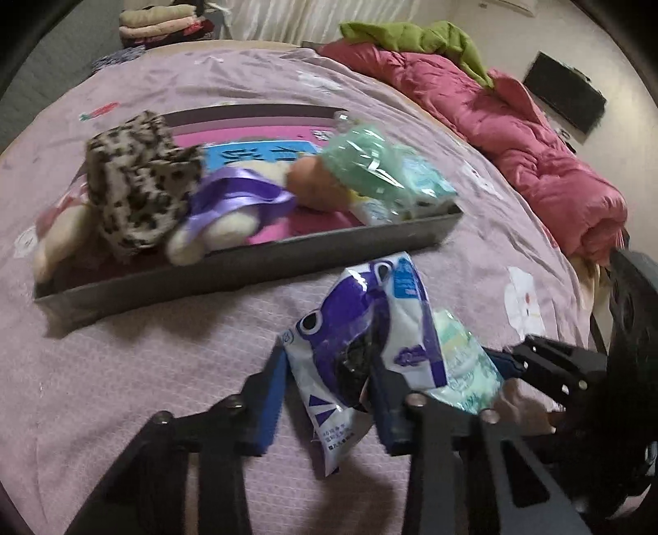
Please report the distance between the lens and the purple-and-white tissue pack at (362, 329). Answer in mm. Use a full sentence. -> Measured from the camera, the purple-and-white tissue pack at (362, 329) is 102 mm away.
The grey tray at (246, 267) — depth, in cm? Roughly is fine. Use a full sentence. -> The distance from the camera to the grey tray at (246, 267) is 12 cm.
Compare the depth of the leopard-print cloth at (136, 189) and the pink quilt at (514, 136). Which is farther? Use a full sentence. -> Of the leopard-print cloth at (136, 189) and the pink quilt at (514, 136), the one sitting further away is the pink quilt.
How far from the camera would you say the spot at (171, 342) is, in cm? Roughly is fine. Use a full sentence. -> The spot at (171, 342) lies at roughly 10 cm from the camera.
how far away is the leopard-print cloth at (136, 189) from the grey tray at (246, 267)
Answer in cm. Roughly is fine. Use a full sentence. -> The distance from the grey tray at (246, 267) to the leopard-print cloth at (136, 189) is 7 cm.
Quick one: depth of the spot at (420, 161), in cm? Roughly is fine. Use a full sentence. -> The spot at (420, 161) appears at a camera distance of 18 cm.
